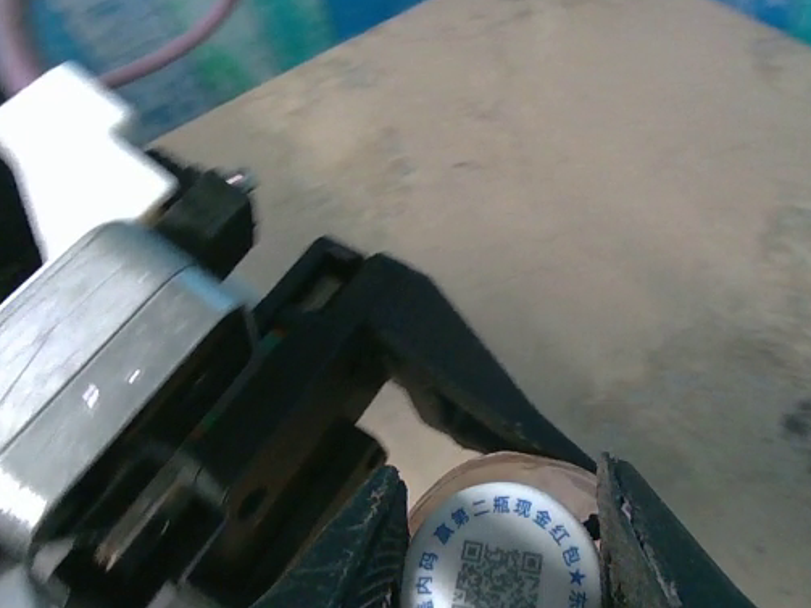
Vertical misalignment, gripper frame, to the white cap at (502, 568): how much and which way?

down: 0.5 centimeters

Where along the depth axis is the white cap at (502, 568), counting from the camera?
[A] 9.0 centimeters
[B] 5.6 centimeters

[A]

